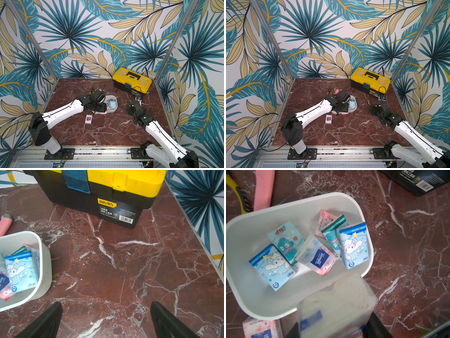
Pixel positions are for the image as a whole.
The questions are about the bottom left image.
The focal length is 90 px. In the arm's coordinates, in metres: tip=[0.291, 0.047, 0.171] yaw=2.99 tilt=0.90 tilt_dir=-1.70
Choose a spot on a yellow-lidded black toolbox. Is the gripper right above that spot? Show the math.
Yellow-lidded black toolbox: pixel (104, 192)
Going straight down, the gripper lands at: (107, 302)
Gap right in the image: about -0.006 m
Gap up in the image: about 0.212 m
Image right, in the arm's axes = (cos(yaw), sin(yaw)) = (cos(2.99), sin(2.99)) = (-0.989, 0.151)
Image up, in the arm's axes = (-sin(yaw), cos(yaw)) = (-0.151, -0.989)
Move = gap right * image right + gap up * image up = -0.006 * (-0.989, 0.151) + 0.212 * (-0.151, -0.989) = (-0.026, -0.211) m
New position = tip + move = (0.291, 0.047) + (-0.026, -0.211) = (0.265, -0.164) m
Distance to move = sqrt((-0.026)^2 + (-0.211)^2) = 0.213 m
Lined up (within 0.02 m)? 0.213 >= 0.02, so no
